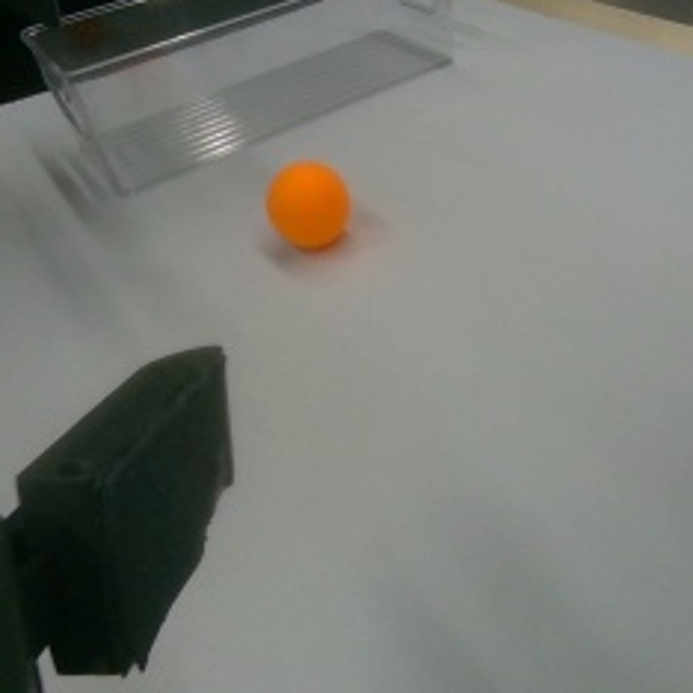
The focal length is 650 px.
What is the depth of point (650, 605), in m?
0.184
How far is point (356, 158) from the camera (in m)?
0.382
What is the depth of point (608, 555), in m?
0.196
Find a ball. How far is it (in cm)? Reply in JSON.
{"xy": [309, 205], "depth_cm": 29.7}
